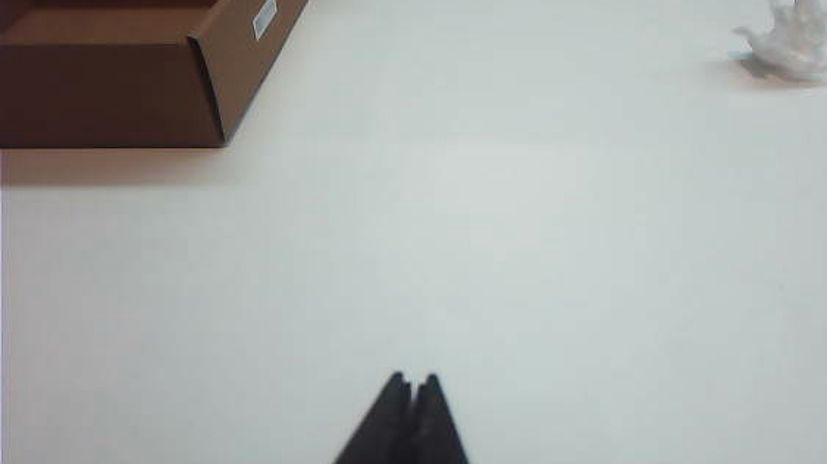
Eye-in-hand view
Question: A gripper heading camera-left to come level with the paper ball @ [788, 38] halts here. Which error is this, stopped short or overshot?
Answer: overshot

Question: If this photo were mirrored horizontally, on which side of the gripper would the paper ball @ [788, 38] appear, left or right?
Answer: left

